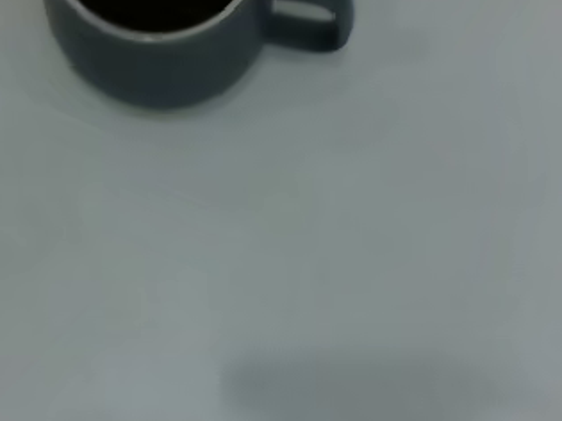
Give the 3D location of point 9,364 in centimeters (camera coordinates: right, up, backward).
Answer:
(-11.0, -6.3, -43.3)

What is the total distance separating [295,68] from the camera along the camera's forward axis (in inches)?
18.55

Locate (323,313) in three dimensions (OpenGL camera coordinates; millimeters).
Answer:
(18, -43, -453)

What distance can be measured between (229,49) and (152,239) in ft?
0.281

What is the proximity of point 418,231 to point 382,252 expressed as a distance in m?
0.018

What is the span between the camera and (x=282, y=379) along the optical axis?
0.446 metres

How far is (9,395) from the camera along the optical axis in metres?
0.431

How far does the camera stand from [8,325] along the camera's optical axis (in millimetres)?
436

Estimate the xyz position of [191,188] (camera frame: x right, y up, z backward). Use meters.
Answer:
(-0.038, 0.009, -0.456)

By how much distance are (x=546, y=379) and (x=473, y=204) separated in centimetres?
7.9

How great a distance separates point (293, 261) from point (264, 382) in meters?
0.052

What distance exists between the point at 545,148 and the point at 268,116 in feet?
0.391

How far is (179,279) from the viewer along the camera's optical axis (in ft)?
1.471

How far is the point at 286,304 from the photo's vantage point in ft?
1.482

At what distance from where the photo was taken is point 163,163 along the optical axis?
457mm

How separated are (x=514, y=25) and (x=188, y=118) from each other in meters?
0.148

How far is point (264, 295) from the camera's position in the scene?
45.2 centimetres

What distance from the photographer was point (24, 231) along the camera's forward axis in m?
0.444
